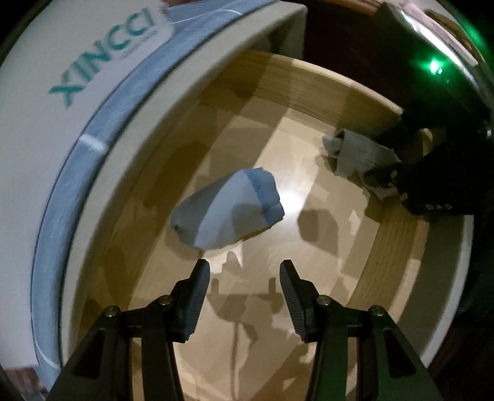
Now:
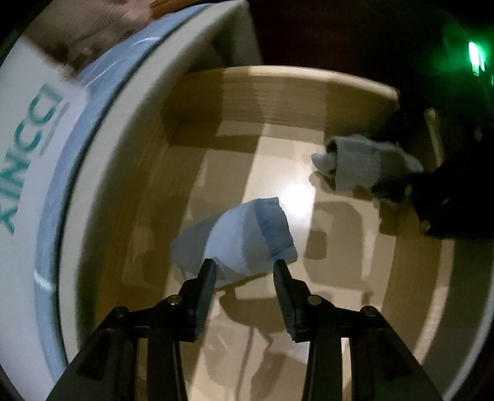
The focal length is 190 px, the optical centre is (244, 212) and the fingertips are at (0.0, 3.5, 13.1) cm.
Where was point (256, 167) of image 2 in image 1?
[272, 140]
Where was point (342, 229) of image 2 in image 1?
[335, 205]
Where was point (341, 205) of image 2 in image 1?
[337, 185]
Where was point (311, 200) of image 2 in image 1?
[312, 177]
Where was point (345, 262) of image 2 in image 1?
[332, 233]
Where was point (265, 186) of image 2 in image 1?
[277, 157]
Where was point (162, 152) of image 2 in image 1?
[192, 108]
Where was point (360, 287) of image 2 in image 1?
[342, 257]
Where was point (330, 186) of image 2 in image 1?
[332, 168]
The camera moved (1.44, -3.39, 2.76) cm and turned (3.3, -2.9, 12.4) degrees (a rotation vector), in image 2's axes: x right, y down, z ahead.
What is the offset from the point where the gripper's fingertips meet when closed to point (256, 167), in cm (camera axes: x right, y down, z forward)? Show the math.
In image 1: (272, 140)
Lens distortion: too large to triangulate
Estimated depth ≈ 18.8 cm
Right of the camera = (x - centre x) · depth / focal length = (256 - 244) · 18.8 / 190 = 1.2 cm
Down from the camera = (y - centre y) · depth / focal length = (167 - 212) · 18.8 / 190 = -4.5 cm
From the fingertips = (right, down, depth) - fingertips = (1.2, -4.5, 18.8) - (0.0, 3.5, 13.1) = (1.2, -8.0, 5.7) cm
Between the fingers? no
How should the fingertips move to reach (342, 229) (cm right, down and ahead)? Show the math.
In image 1: (335, 205)
Lens distortion: too large to triangulate
Estimated depth ≈ 15.6 cm
Right of the camera ≈ 9.0 cm
Down from the camera ≈ 1.6 cm
From the fingertips = (right, down, depth) - fingertips = (9.0, 1.6, 15.6) - (0.0, 3.5, 13.1) = (9.0, -1.9, 2.5) cm
Between the fingers? no
